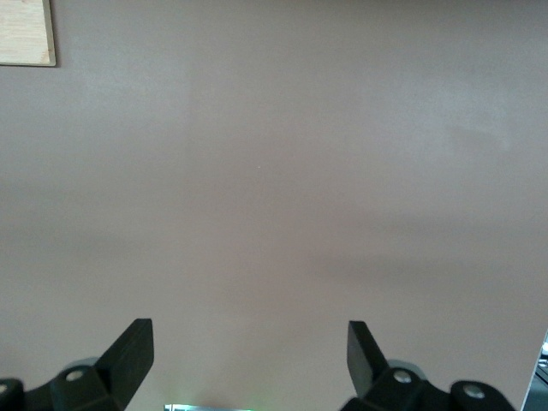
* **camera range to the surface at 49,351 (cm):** 66
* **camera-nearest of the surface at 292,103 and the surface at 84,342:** surface at 292,103
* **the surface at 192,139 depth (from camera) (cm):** 58
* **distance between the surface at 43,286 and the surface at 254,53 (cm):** 58
